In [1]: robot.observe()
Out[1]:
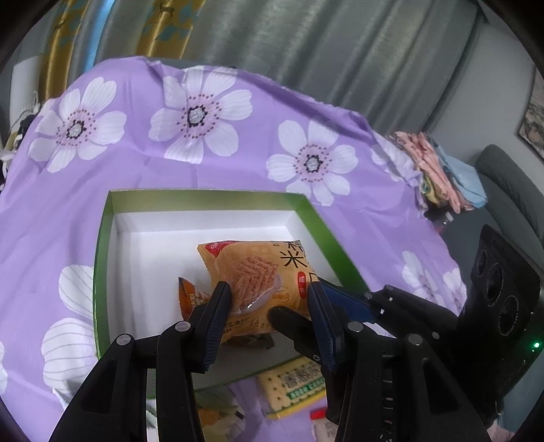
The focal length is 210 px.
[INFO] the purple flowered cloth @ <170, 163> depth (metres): 0.355
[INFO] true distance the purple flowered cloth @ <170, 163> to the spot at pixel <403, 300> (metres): 0.414
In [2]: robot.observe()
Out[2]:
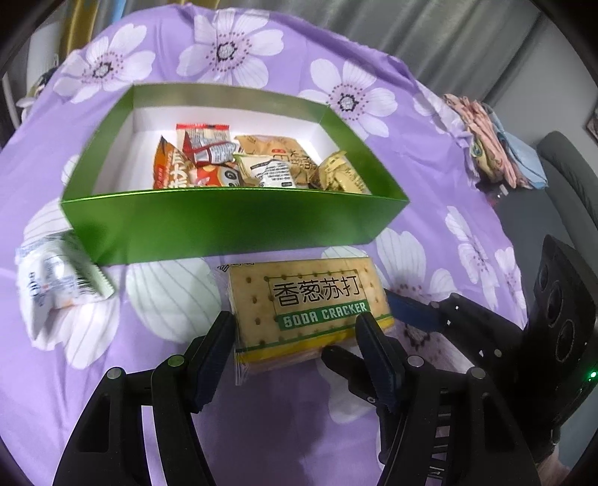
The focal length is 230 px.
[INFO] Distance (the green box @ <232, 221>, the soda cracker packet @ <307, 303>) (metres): 0.069
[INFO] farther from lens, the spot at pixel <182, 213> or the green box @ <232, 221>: green box @ <232, 221>
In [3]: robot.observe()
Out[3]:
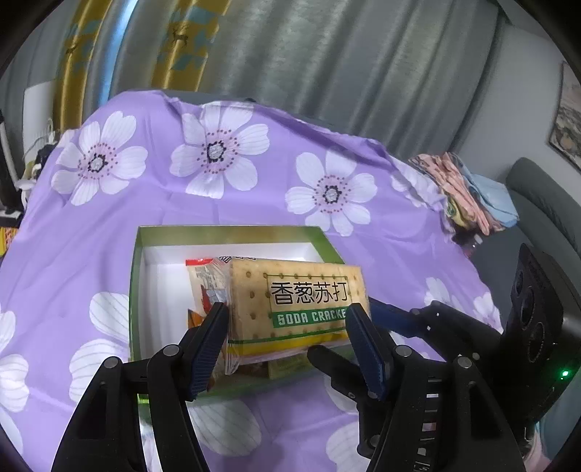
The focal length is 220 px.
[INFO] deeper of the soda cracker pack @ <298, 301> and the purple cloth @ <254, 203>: purple cloth
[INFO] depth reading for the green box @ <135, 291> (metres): 0.184
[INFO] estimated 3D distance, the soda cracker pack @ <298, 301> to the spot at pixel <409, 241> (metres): 0.557
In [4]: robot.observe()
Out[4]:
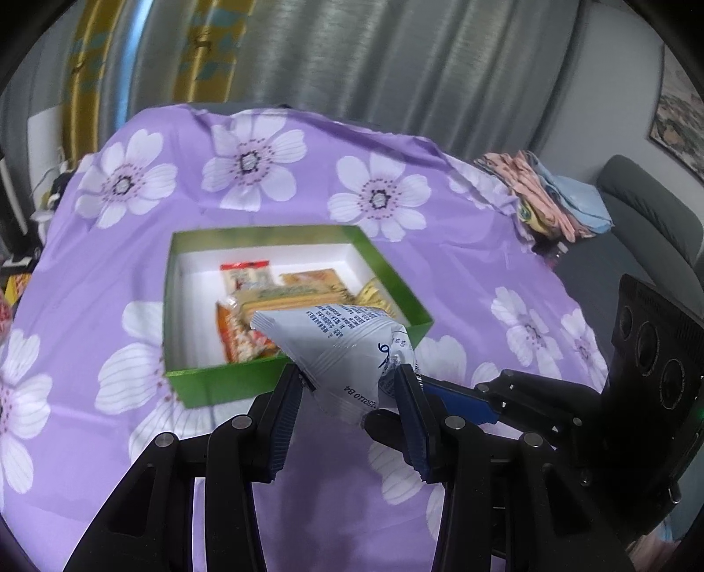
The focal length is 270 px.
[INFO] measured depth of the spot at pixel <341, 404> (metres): 0.106
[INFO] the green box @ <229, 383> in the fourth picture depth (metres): 0.204
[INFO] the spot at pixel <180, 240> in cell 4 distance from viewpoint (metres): 0.285
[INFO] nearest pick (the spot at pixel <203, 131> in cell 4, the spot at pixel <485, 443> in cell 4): spot at pixel <485, 443> in cell 4
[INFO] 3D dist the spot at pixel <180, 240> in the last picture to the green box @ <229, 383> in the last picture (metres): 0.199
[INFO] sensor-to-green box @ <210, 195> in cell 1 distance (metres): 0.241
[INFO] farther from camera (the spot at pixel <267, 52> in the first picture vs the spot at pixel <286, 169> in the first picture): spot at pixel <267, 52> in the first picture
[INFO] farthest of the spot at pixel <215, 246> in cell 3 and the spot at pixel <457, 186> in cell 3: spot at pixel <457, 186> in cell 3
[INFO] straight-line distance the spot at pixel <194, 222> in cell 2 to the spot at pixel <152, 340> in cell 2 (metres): 0.081
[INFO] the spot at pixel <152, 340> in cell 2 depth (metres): 0.119
